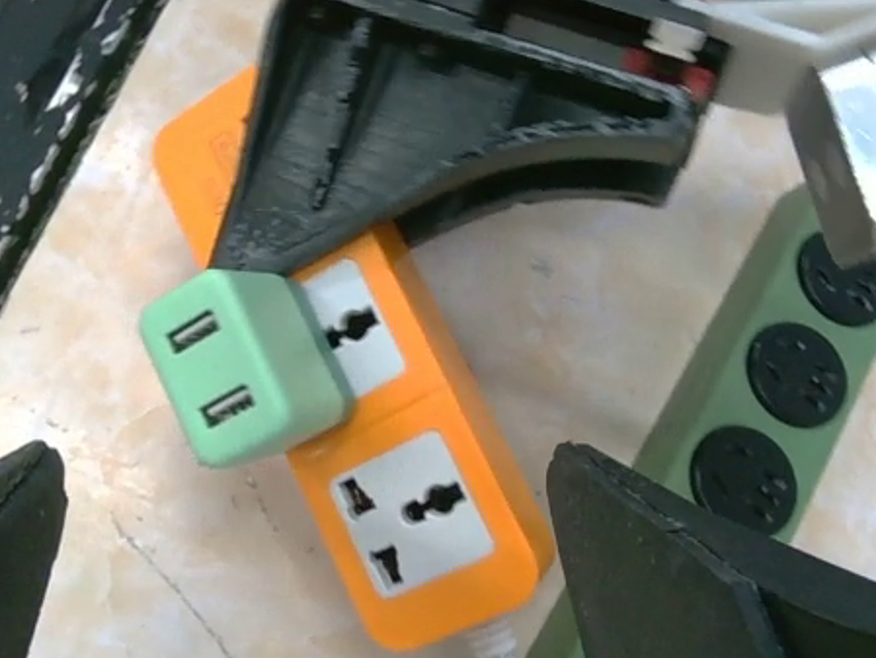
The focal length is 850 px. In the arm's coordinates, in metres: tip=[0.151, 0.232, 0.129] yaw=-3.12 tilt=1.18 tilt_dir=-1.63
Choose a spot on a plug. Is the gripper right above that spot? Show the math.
Plug: at (242, 366)
Going straight down, the gripper lands at: (237, 534)
Gap right in the image ~ -0.009 m
Gap up in the image ~ 0.027 m
Image right, in the arm's axes = (cos(yaw), sin(yaw)) = (cos(-3.12), sin(-3.12)) = (-1.000, -0.022)
Image up, in the arm's axes = (-sin(yaw), cos(yaw)) = (0.022, -1.000)
Move = gap right * image right + gap up * image up = -0.009 * (-1.000, -0.022) + 0.027 * (0.022, -1.000) = (0.010, -0.027) m
Goal = tip + move = (0.151, 0.232) + (0.010, -0.027) = (0.161, 0.205) m
Distance to move = sqrt(0.010**2 + (-0.027)**2) = 0.029 m
Lined up (within 0.02 m)? 0.029 >= 0.02, so no
